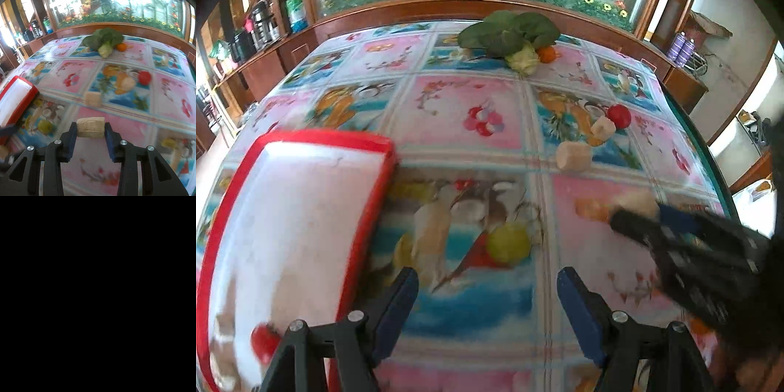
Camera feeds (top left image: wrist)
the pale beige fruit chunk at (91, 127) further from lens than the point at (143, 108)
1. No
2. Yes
1. No
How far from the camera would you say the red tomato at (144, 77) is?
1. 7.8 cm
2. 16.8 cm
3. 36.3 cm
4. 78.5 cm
2. 16.8 cm
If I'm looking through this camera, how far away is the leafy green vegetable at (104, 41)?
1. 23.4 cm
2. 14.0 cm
1. 23.4 cm
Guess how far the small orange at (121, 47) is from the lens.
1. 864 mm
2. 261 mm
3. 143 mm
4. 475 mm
2. 261 mm
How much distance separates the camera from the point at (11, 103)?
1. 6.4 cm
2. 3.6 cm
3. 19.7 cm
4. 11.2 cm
3. 19.7 cm
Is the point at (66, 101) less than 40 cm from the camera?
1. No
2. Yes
2. Yes
